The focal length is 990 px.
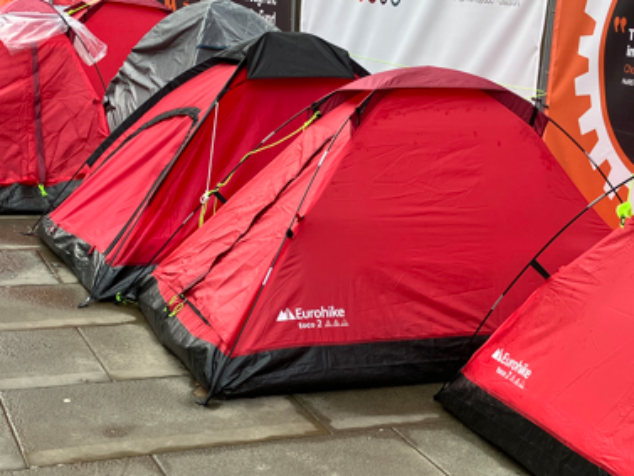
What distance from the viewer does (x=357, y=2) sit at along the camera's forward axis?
363 inches

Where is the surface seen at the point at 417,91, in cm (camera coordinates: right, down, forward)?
(53, -76, 514)

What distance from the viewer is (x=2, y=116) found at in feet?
26.2

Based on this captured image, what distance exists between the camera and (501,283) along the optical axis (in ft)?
16.9

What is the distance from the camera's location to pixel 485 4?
7.24 metres

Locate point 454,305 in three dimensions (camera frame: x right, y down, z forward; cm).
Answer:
(71, 35, 506)

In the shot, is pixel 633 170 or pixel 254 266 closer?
pixel 254 266

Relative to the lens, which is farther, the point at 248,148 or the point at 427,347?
the point at 248,148

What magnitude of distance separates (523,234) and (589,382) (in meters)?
1.38

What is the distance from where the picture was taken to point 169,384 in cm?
502

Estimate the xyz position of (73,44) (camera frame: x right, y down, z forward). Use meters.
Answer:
(-2.00, -1.60, 8.41)

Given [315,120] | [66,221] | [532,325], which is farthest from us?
[66,221]

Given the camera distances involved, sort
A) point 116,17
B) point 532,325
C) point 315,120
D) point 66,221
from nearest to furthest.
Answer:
point 532,325, point 315,120, point 66,221, point 116,17

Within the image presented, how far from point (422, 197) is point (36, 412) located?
6.91 feet

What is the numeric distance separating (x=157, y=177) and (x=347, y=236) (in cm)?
181

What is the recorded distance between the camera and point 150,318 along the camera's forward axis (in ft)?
18.5

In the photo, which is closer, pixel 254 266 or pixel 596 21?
pixel 254 266

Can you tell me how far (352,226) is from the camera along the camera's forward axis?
16.3 feet

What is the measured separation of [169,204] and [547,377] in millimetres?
2969

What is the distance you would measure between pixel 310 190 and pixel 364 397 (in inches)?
41.6

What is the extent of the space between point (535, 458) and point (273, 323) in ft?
4.67

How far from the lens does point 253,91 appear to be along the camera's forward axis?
6283 mm

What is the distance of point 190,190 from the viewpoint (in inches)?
249
